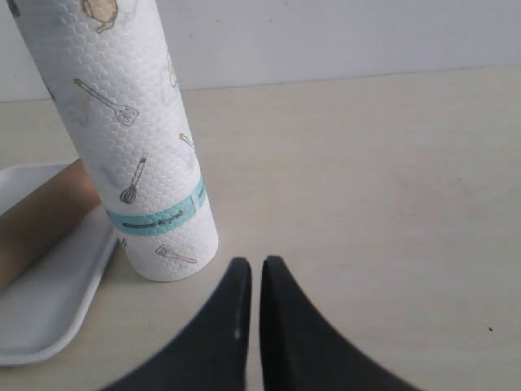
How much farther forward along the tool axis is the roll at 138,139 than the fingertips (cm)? 15.4 centimetres.
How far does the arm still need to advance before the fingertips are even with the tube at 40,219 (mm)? 238 millimetres.
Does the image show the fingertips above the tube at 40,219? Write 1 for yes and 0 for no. 0.
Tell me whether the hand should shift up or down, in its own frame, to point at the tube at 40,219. Down.
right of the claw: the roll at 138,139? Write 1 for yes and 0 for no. 0
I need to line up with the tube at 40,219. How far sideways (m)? Left 0.199 metres.
